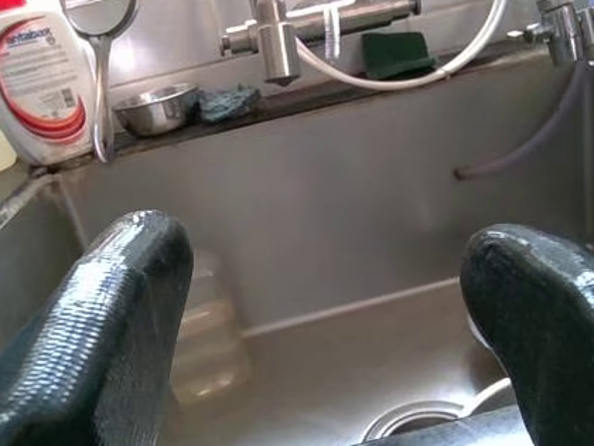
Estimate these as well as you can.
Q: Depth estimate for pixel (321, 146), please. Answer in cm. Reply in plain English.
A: 54.0 cm.
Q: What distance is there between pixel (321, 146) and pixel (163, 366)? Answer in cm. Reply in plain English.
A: Somewhere around 46.8 cm.
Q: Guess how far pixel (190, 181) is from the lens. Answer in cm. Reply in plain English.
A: Maybe 53.6 cm.
